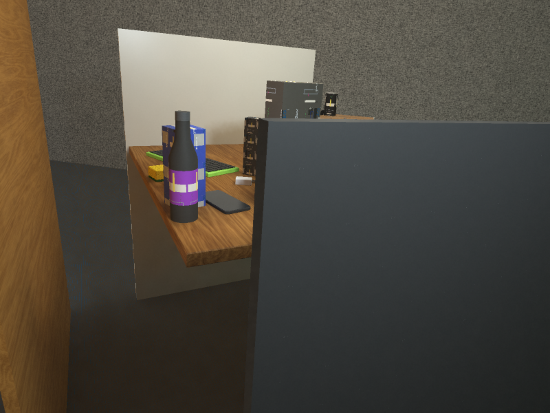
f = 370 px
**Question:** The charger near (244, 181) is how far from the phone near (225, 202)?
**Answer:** 18.6cm

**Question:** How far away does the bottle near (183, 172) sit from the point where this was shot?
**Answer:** 75.5cm

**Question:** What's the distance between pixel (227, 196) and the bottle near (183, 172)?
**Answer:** 21.4cm

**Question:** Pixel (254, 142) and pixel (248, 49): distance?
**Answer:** 62.8cm

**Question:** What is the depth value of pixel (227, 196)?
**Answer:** 95.4cm

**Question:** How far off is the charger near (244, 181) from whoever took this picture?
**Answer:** 108.0cm

